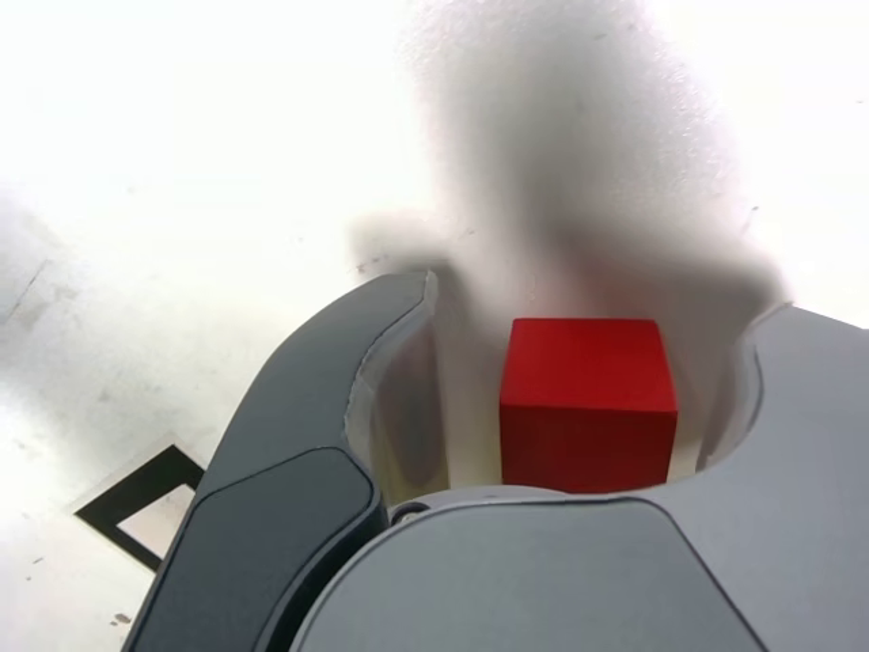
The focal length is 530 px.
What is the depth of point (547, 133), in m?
0.127
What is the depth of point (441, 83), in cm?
12.6
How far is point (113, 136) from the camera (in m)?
0.152
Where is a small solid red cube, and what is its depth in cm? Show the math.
Pixel: (589, 413)
Edge pixels: (500, 406), (675, 406)
Size in pixels = 675 - 500 = 175 px
True size ~ 3.9 cm
Depth = focal length * true size / size in pixels = 530 * 3.9 / 175 = 11.8 cm
